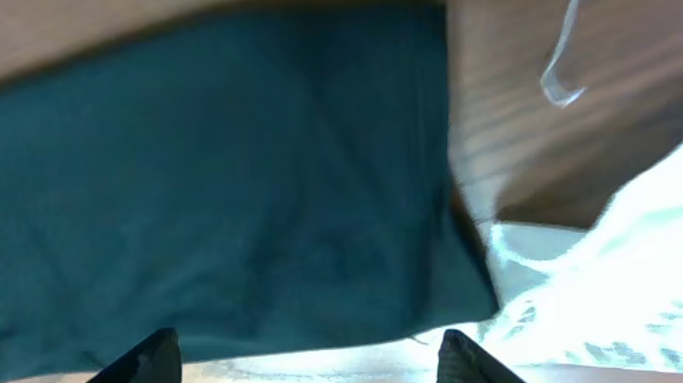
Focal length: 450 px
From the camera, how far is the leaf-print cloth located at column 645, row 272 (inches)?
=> 5.7
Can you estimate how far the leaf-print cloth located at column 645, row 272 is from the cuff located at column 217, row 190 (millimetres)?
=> 148
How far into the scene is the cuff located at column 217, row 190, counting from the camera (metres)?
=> 0.171
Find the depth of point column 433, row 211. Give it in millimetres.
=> 165
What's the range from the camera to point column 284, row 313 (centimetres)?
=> 19.2
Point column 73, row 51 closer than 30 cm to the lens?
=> yes
